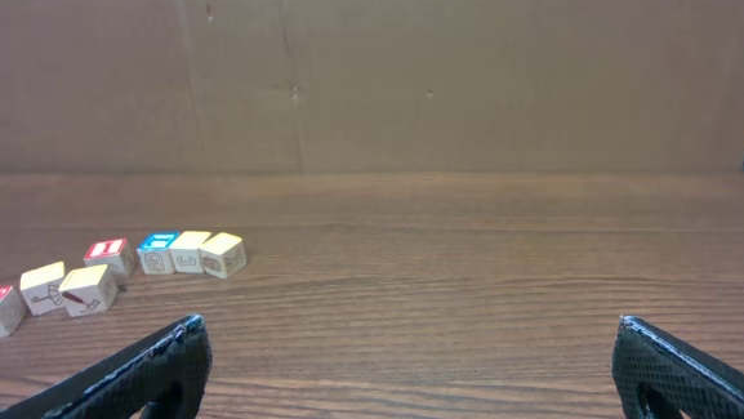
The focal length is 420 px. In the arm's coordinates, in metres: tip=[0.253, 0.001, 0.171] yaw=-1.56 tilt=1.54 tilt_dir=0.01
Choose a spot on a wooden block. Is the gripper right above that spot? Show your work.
Wooden block: at (90, 285)
Where the gripper would land: below the picture
Gap right in the picture ≈ -0.277 m
Gap up in the picture ≈ 0.208 m
Picture right, in the arm's axes = (cos(yaw), sin(yaw)) = (cos(-1.56), sin(-1.56)) = (0.011, -1.000)
Picture up, in the arm's axes = (-sin(yaw), cos(yaw)) = (1.000, 0.011)
Move = gap right * picture right + gap up * picture up = -0.277 * (0.011, -1.000) + 0.208 * (1.000, 0.011) = (0.205, 0.279) m
Goal = tip + move = (0.253, 0.001) + (0.205, 0.279) = (0.458, 0.280) m
Length of the move = sqrt(0.205^2 + 0.279^2) = 0.346 m
Lined up (within 0.02 m)? 0.346 >= 0.02, so no
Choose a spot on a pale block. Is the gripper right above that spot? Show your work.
Pale block: at (222, 252)
Where the gripper would land: below the picture
Gap right in the picture ≈ -0.182 m
Gap up in the picture ≈ 0.256 m
Picture right, in the arm's axes = (cos(yaw), sin(yaw)) = (cos(-1.56), sin(-1.56)) = (0.011, -1.000)
Picture up, in the arm's axes = (-sin(yaw), cos(yaw)) = (1.000, 0.011)
Move = gap right * picture right + gap up * picture up = -0.182 * (0.011, -1.000) + 0.256 * (1.000, 0.011) = (0.254, 0.185) m
Goal = tip + move = (0.253, 0.001) + (0.254, 0.185) = (0.507, 0.186) m
Length of the move = sqrt(0.254^2 + 0.185^2) = 0.314 m
Lined up (within 0.02 m)? 0.314 >= 0.02, so no
